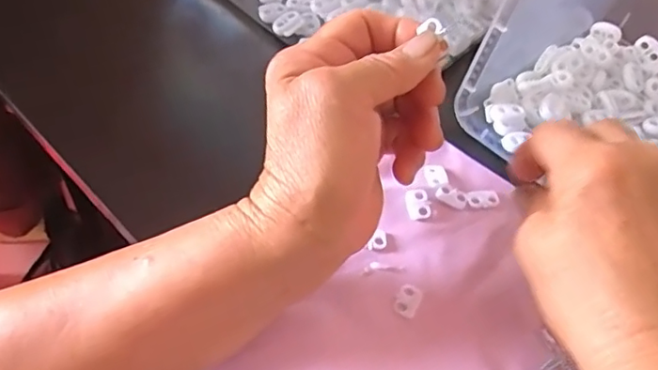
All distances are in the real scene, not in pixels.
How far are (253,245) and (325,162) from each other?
0.151ft

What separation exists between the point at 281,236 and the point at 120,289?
0.073m

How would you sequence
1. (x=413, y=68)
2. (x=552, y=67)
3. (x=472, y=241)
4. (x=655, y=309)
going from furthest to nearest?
1. (x=552, y=67)
2. (x=472, y=241)
3. (x=413, y=68)
4. (x=655, y=309)

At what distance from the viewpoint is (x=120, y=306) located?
0.789 feet

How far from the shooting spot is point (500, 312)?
0.300 metres

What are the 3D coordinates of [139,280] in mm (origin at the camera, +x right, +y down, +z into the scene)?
(-81, 41, 244)

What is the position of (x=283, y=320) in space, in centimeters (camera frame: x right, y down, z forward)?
(-2.3, 6.8, 28.7)

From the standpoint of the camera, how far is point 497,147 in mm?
367

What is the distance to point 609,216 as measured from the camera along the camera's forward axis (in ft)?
0.692

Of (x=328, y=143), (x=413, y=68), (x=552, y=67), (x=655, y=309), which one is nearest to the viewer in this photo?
(x=655, y=309)

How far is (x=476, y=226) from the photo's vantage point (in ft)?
1.086

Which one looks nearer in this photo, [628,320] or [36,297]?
[628,320]

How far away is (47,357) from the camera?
24.1 centimetres

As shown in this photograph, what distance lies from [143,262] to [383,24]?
15.7 centimetres

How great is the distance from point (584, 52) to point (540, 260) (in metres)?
0.240

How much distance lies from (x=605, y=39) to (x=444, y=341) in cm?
26.3

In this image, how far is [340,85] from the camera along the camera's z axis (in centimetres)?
23.6

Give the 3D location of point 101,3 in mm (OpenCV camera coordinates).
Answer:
(-161, -129, 405)

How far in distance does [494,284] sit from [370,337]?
77 mm

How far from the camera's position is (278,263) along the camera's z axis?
242 millimetres

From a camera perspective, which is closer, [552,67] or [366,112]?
[366,112]

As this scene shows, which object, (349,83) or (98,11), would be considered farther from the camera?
(98,11)

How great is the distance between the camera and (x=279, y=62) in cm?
25.8
